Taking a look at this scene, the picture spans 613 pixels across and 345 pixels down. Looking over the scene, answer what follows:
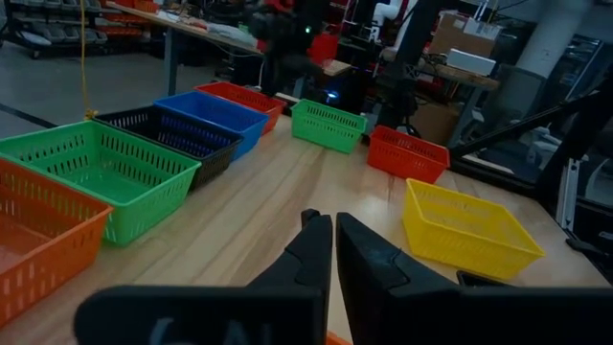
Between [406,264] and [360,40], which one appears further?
[360,40]

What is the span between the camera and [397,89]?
0.659m

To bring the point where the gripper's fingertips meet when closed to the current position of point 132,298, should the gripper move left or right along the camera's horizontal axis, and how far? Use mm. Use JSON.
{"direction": "left", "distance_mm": 30}

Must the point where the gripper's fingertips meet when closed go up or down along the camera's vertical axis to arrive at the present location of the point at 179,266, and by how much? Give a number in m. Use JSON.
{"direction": "down", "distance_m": 0.063}

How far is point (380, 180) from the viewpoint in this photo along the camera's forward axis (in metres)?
0.575

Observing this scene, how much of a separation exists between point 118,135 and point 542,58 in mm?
4411

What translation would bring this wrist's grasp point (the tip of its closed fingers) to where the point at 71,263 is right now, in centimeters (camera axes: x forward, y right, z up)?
(12.8, -19.3, -4.8)

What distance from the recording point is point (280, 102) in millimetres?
669

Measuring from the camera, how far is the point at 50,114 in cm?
233.0

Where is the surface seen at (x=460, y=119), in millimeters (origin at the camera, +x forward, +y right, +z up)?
(2371, 1165, 436)

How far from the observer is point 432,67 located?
219.6 centimetres

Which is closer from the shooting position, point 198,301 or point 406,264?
point 198,301

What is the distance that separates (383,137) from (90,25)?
427.6cm

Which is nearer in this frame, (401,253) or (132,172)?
(401,253)

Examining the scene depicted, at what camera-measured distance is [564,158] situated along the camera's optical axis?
64.6cm

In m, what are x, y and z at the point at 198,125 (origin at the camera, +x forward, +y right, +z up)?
(0.458, -0.162, 0.075)

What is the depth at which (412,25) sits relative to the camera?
24.91 inches

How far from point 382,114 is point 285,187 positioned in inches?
14.01

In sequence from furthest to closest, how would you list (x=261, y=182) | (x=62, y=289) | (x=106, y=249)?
(x=261, y=182) > (x=106, y=249) > (x=62, y=289)

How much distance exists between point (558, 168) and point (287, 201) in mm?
609

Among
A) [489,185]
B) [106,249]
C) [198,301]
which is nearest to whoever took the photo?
[198,301]

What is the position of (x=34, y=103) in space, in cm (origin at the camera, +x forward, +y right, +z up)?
(242.7, -217.0, 57.8)

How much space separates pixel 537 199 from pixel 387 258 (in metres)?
0.797

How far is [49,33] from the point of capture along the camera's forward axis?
135.80 inches

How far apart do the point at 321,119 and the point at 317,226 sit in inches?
22.06

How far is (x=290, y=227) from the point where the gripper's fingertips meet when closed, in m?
0.271

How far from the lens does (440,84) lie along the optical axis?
8.587ft
